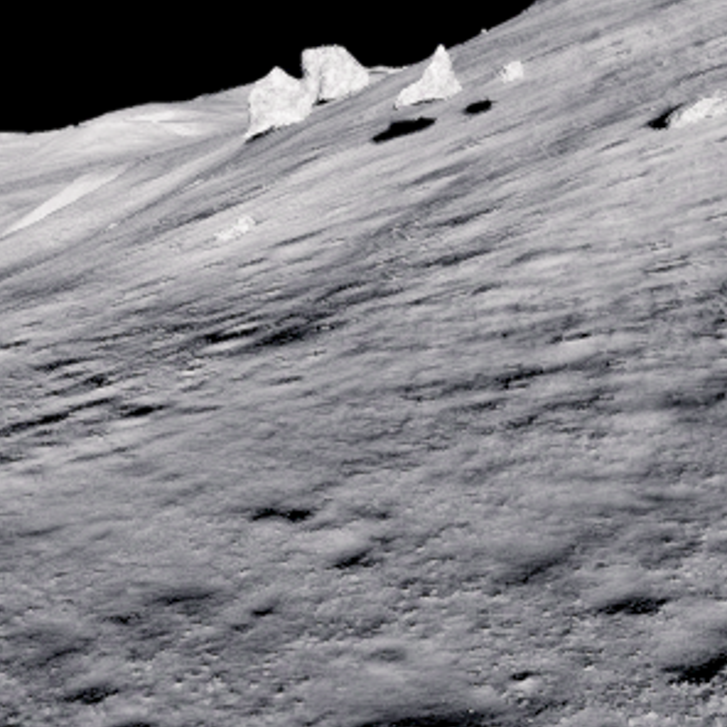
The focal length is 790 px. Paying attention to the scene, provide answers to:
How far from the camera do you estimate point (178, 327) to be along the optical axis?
24158mm

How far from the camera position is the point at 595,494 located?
417 inches

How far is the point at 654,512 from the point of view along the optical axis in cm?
996

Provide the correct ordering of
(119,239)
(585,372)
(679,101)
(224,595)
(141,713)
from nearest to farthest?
(141,713), (224,595), (585,372), (679,101), (119,239)

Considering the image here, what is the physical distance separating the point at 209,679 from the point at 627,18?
172ft

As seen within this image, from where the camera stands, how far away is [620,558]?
921cm

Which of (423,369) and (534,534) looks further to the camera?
(423,369)

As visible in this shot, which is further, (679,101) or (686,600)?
(679,101)

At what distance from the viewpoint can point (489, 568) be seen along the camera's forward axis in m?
9.46

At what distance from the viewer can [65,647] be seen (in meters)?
9.34

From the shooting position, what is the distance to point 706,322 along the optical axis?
48.8 feet

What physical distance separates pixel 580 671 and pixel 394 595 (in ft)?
7.54

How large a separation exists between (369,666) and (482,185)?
74.6 ft

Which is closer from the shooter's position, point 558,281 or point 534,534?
point 534,534

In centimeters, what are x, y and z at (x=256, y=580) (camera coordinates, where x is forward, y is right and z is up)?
(1013, -144, -286)

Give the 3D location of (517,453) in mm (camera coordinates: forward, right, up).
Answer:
(12104, 2102, -1336)

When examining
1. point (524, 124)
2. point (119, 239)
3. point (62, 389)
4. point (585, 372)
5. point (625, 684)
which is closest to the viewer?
point (625, 684)

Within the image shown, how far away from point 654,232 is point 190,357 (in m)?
11.5

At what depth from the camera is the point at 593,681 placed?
7506 mm

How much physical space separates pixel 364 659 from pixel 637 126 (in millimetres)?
24215

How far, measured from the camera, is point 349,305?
21.5 metres

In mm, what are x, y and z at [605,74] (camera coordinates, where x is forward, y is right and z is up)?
(37605, 9921, 12378)

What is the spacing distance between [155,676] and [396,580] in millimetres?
3050
